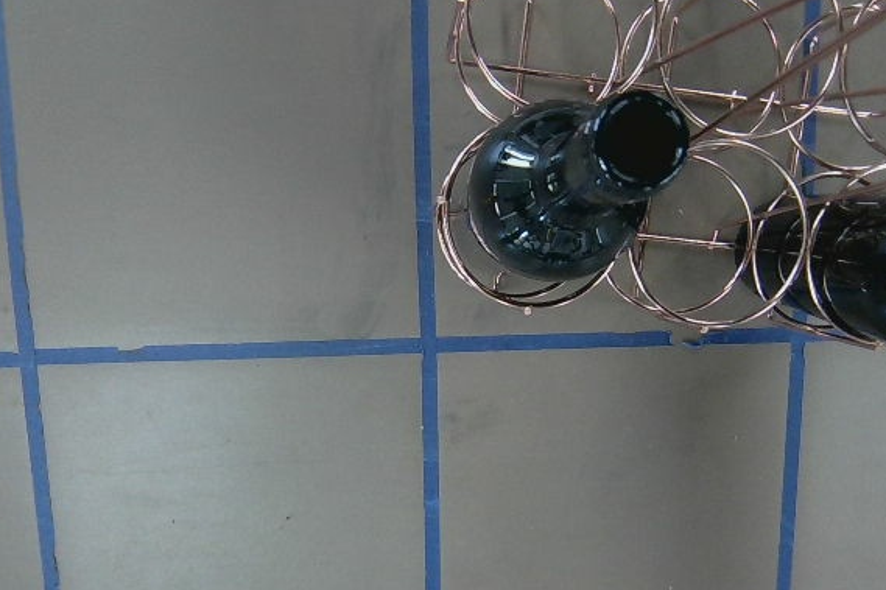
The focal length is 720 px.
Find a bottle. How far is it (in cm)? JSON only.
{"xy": [567, 172], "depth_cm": 22.7}
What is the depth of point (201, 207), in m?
0.430
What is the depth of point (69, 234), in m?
0.429
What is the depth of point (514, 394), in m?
0.458
